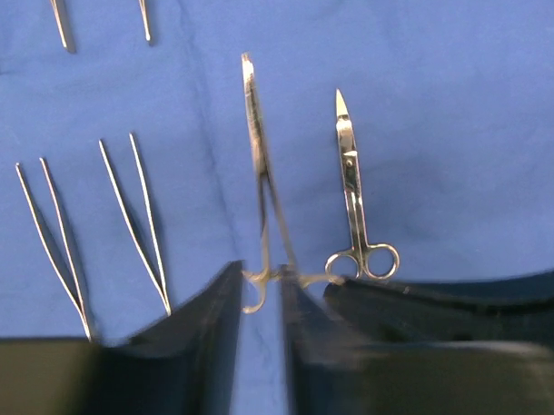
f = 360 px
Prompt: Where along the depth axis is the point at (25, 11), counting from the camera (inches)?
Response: 8.1

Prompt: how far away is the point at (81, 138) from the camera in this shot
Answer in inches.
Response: 8.8

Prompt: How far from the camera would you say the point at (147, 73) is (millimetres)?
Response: 216

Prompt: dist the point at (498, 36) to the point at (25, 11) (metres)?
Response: 0.285

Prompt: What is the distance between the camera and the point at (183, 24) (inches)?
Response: 8.3

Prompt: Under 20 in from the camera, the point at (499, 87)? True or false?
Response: True.

